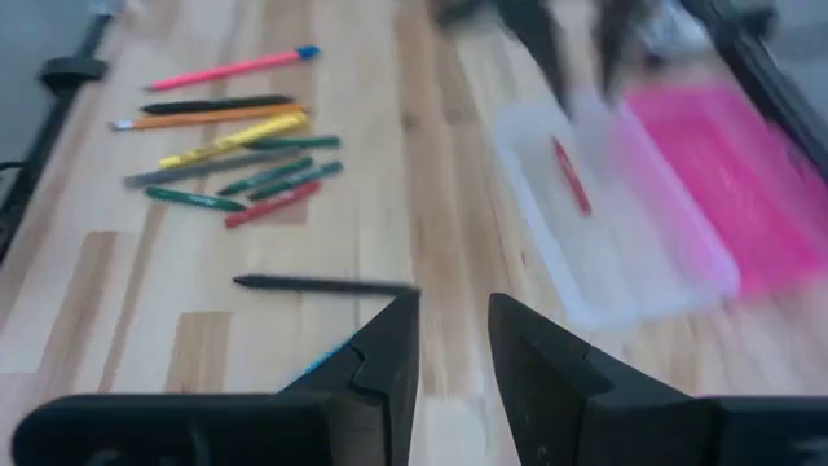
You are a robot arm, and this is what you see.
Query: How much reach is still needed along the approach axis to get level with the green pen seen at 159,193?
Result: 9.9 inches
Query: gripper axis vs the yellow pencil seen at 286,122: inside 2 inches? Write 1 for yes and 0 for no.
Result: 0
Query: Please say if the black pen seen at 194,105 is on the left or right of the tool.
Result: Left
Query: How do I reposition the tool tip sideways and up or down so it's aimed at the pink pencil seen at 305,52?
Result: Left 5.2 inches, up 3.3 inches
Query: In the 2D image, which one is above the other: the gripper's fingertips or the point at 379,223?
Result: The point at 379,223
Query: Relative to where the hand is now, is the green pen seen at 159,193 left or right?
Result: Left
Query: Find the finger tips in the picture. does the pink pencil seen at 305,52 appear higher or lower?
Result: Higher
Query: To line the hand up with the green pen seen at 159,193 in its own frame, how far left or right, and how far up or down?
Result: Left 9.1 inches, down 1.4 inches
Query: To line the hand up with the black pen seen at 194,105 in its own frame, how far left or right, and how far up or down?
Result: Left 9.0 inches, up 1.2 inches
